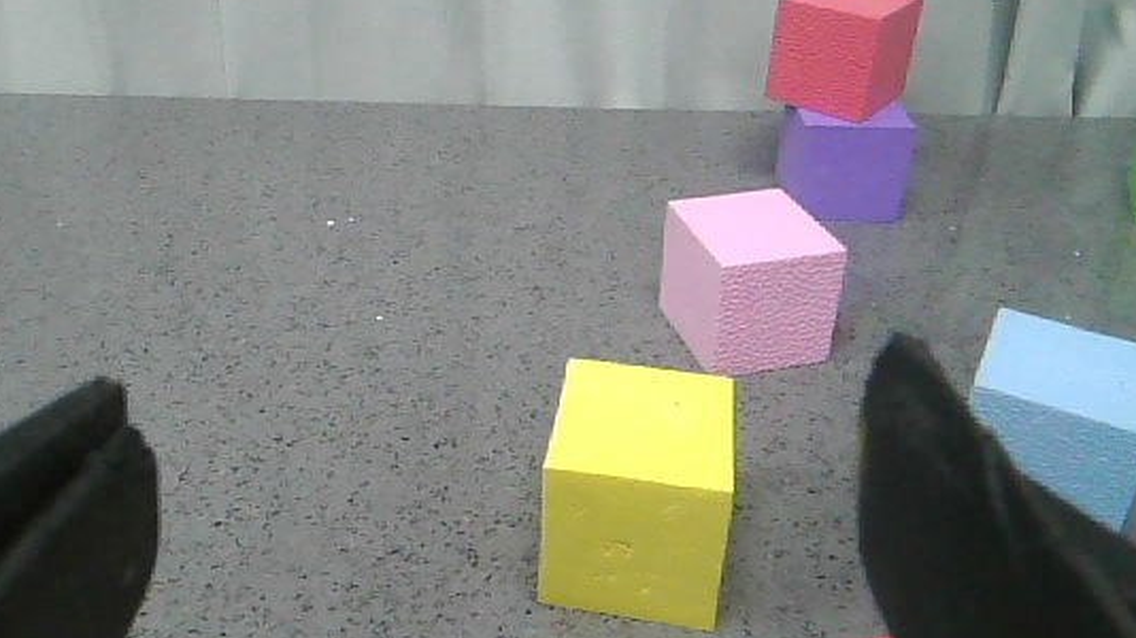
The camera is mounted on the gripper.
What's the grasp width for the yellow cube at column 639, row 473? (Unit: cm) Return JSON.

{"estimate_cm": 5.9}

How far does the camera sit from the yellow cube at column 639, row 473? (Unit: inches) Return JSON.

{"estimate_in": 12.9}

